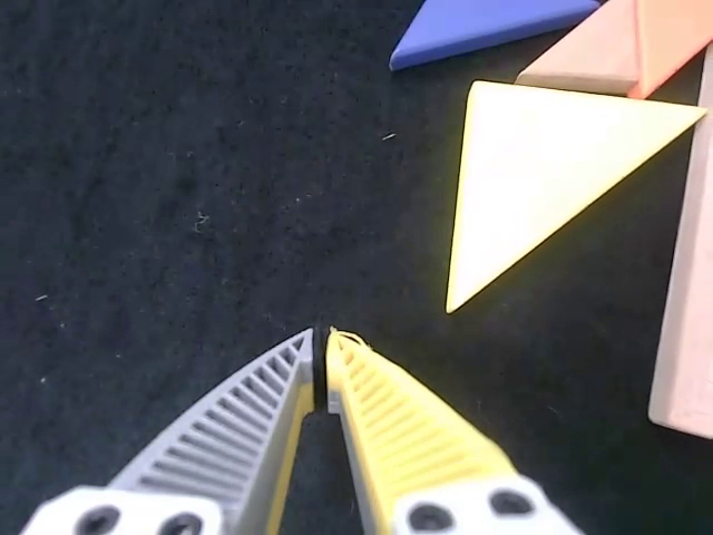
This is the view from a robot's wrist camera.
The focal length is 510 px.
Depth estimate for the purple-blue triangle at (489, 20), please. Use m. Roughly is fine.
0.15 m
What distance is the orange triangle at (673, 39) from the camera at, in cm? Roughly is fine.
14 cm
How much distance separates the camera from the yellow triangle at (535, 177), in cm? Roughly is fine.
14 cm
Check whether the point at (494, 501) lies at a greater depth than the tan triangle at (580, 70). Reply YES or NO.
NO
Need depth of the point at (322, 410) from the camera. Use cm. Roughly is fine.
14 cm
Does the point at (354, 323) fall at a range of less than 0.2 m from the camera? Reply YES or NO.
YES
